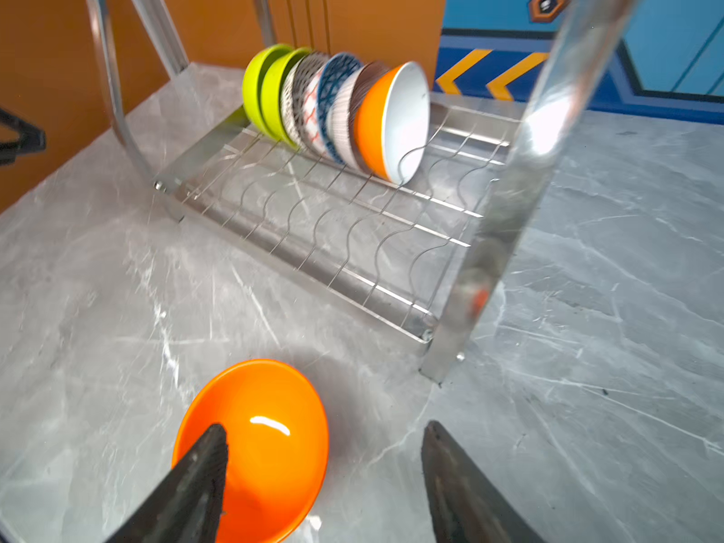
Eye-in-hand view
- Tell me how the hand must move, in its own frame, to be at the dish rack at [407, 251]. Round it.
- Shift 9 cm right, 6 cm down and 26 cm forward.
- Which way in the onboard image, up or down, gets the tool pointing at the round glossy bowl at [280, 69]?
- Go up.
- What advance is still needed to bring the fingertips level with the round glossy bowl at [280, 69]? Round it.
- The round glossy bowl at [280, 69]: 36 cm.
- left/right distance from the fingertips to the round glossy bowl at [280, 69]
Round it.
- 6 cm left, roughly.
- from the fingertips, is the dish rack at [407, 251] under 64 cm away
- yes
